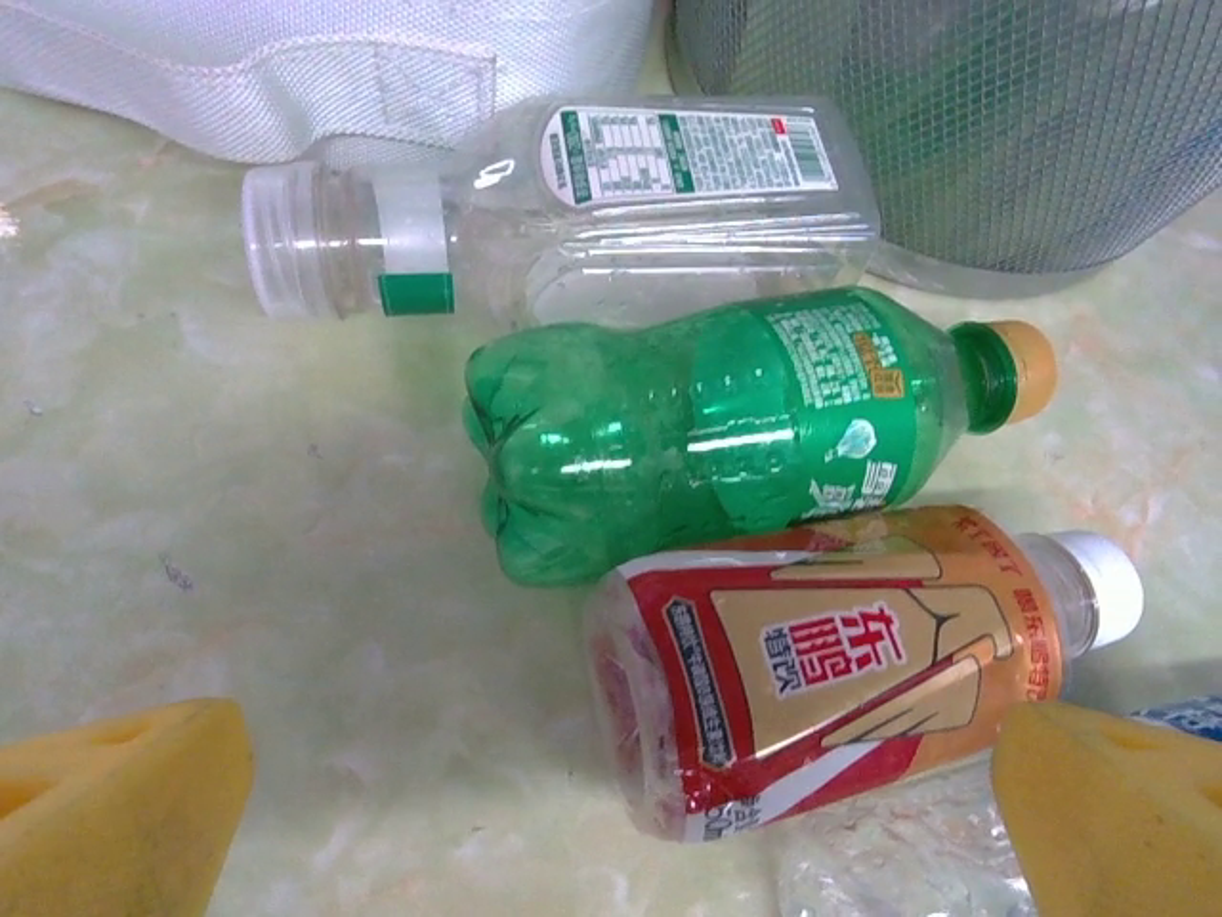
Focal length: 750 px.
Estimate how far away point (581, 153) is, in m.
0.19
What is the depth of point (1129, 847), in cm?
7.1
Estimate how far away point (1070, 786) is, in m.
0.08
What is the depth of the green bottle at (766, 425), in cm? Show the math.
Physical size ≈ 5.4 cm
Opposite edges: (743, 302), (785, 523)
Size in the image = sqrt((785 - 743)^2 + (523 - 302)^2) = 225 px
Depth = focal length * physical size / size in the image = 750 * 5.4 / 225 = 18.0 cm
